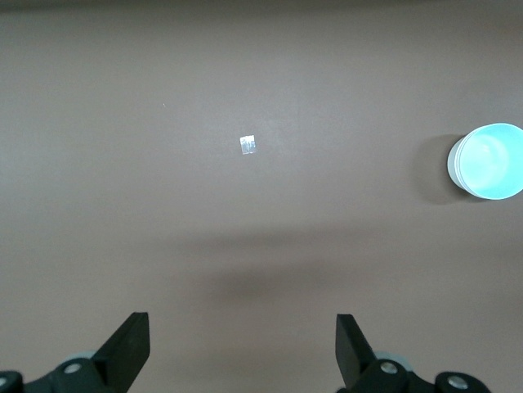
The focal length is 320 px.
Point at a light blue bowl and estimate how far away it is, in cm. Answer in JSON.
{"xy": [485, 159], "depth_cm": 53.8}
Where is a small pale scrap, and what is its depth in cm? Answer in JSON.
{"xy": [248, 142], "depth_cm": 55.3}
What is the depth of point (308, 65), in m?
0.541
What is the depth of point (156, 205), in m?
0.565
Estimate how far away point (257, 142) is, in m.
0.553
